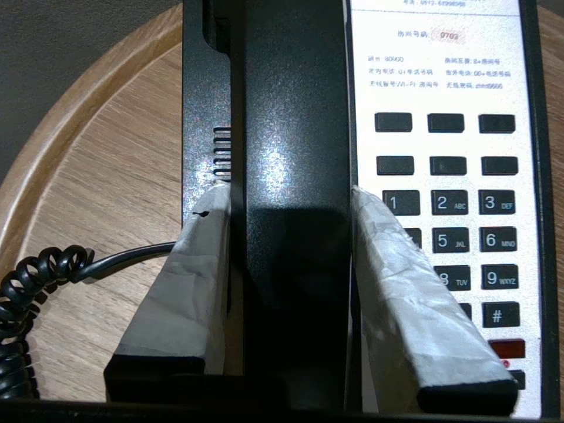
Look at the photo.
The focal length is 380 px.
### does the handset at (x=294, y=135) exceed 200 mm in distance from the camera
no

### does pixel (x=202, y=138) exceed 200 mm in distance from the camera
no

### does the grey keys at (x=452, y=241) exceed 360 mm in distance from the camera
no

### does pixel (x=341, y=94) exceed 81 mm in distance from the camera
yes

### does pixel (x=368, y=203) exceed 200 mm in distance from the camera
no

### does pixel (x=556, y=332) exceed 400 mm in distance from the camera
no

